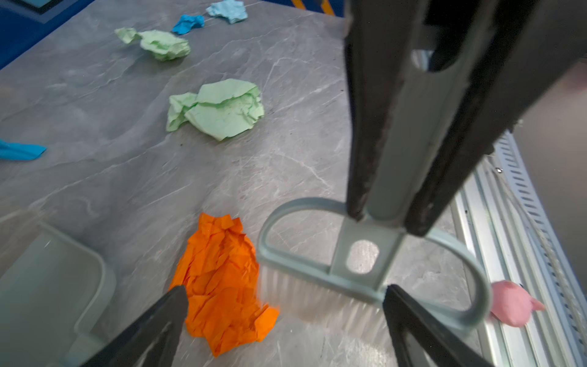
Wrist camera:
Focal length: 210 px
Poking the dustpan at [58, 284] so it moves toward the image's vertical centre line: left or right side?
(A) left
(B) right
A

If this image were spun half a turn, would the gripper appear right of the dustpan?
(A) yes
(B) no
B

